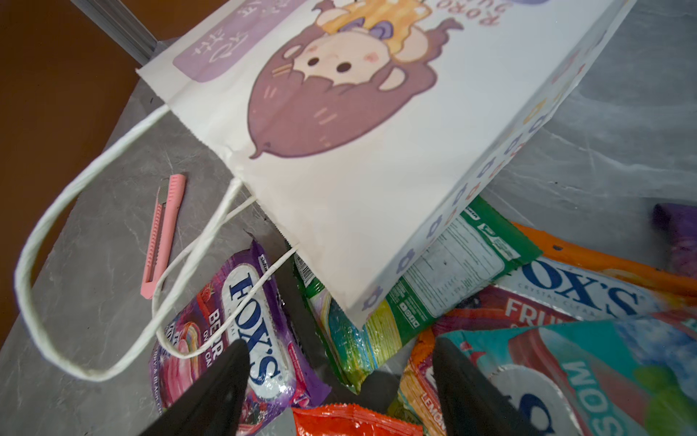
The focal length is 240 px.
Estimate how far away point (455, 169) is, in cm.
6.6
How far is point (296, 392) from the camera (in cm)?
16.3
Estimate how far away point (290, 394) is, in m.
0.16
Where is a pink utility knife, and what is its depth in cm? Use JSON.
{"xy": [170, 193], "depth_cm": 31.0}
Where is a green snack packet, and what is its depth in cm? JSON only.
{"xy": [480, 249], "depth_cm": 16.3}
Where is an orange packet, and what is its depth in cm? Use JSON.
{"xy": [332, 420], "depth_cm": 16.1}
